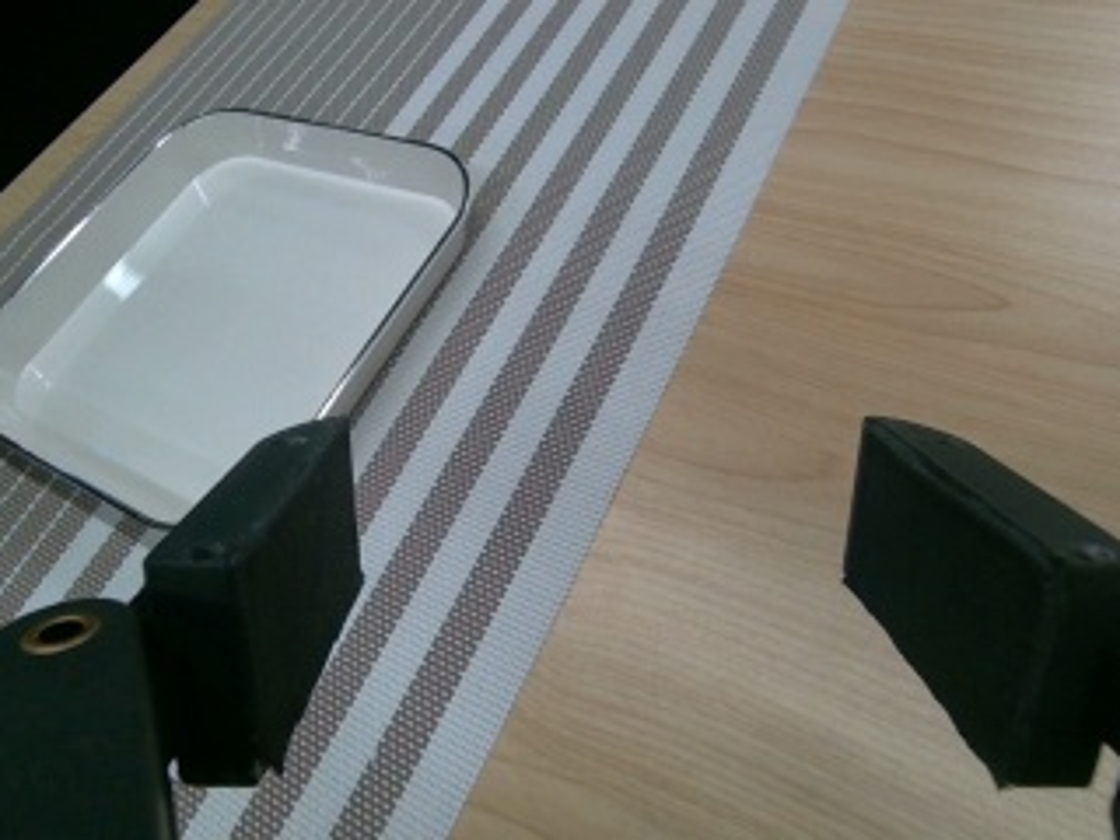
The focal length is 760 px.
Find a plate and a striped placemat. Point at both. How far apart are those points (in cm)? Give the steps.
Plate: pixel (211, 316), depth ≈ 26.8 cm
Striped placemat: pixel (610, 106), depth ≈ 27.6 cm
Offset across the image ≈ 16.1 cm
Depth offset = 27.6 - 26.8 = 0.8 cm
Straight-line distance = sqrt(offset across the image^2 + depth offset^2) = sqrt(16.1^2 + 0.8^2) = 16.1 cm
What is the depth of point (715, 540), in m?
0.185
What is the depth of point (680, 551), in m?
0.186
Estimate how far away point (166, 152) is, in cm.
30.2
